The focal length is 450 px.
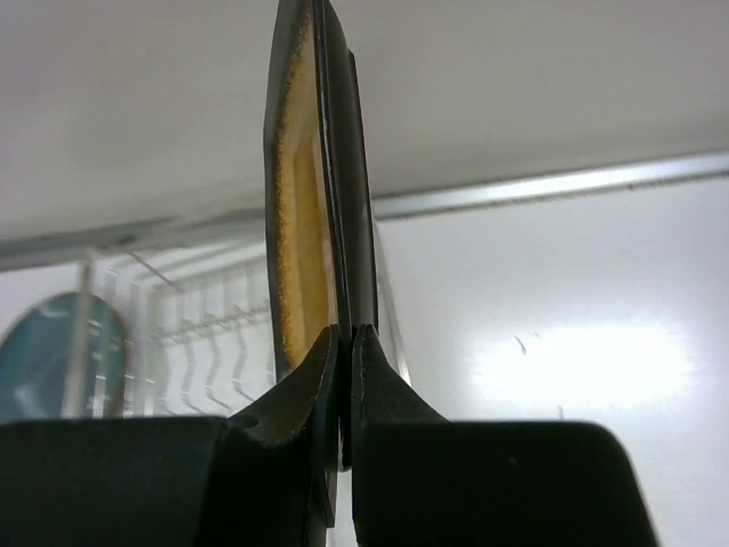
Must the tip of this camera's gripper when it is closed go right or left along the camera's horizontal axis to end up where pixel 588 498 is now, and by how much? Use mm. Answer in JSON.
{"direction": "right", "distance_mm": 20}

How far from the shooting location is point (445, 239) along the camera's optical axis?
0.469m

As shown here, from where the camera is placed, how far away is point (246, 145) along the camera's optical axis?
46.4 centimetres

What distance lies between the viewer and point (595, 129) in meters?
0.446

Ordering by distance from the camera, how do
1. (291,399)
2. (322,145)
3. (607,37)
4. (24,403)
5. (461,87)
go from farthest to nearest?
(24,403)
(461,87)
(607,37)
(322,145)
(291,399)

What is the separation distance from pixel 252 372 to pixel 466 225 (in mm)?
271

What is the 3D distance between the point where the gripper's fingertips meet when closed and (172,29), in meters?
0.304

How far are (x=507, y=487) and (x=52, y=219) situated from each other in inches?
28.37

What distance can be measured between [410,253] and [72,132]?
1.171 feet

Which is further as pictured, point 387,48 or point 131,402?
point 131,402

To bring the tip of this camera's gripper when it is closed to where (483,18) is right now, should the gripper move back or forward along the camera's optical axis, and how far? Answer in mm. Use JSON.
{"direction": "forward", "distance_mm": 181}

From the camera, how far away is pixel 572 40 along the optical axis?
34.9 cm

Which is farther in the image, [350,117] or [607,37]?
[607,37]

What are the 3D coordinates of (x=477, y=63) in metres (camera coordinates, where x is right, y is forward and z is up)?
(0.092, 0.369, 0.176)

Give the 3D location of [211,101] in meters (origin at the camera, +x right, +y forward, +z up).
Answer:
(-0.141, 0.404, 0.158)

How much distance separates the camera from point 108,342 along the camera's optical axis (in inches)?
19.97

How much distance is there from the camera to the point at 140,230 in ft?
1.884

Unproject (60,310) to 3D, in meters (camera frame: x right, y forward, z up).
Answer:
(-0.369, 0.538, -0.041)

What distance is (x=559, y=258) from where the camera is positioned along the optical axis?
1.423 ft

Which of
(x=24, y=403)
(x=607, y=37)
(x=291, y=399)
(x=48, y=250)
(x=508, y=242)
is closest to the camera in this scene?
(x=291, y=399)

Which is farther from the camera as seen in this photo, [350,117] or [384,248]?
[384,248]

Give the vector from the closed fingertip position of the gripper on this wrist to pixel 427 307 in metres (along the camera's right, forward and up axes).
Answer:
(0.066, 0.300, -0.011)

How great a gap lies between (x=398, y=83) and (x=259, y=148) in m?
0.165

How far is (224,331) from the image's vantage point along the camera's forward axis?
495 millimetres

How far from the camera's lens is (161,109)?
0.412m

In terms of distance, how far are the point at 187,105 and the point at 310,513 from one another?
42.3 centimetres

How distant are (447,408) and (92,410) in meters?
0.382
